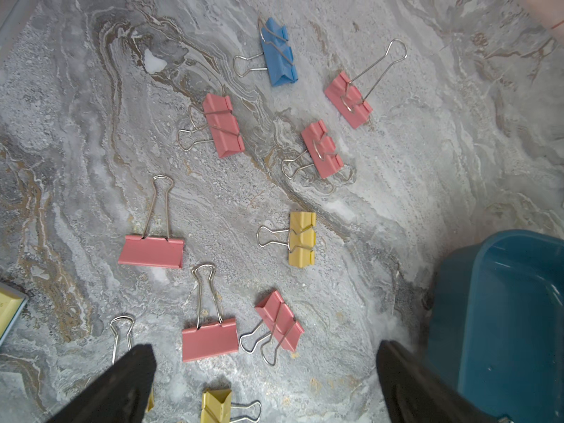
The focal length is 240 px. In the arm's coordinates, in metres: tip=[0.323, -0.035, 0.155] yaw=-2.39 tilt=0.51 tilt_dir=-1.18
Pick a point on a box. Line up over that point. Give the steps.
Box: pixel (519, 312)
Going straight down, the gripper lands at: (237, 271)
Error right in the picture ~ 0.333 m
Error up in the picture ~ -0.055 m
Picture right, in the arm's axes = (cos(yaw), sin(yaw)) = (cos(-2.39), sin(-2.39)) = (-0.731, -0.683)
Picture up, in the arm's axes = (-sin(yaw), cos(yaw)) = (0.683, -0.731)
Move = error right * picture right + error up * picture up = 0.333 * (-0.731, -0.683) + (-0.055) * (0.683, -0.731) = (-0.281, -0.187) m
Goal = tip + move = (0.323, -0.035) + (-0.281, -0.187) = (0.042, -0.222) m
Distance to move = sqrt((-0.281)**2 + (-0.187)**2) = 0.338 m
Lined up to begin with (within 0.02 m)? 0.338 >= 0.02, so no
